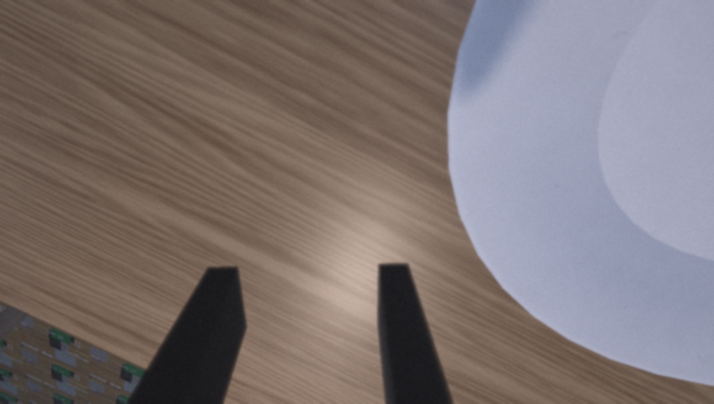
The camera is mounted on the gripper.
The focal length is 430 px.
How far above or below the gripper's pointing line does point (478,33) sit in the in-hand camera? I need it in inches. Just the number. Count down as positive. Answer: -2.4
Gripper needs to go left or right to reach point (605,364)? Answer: right
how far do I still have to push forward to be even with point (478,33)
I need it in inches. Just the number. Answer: 0.9
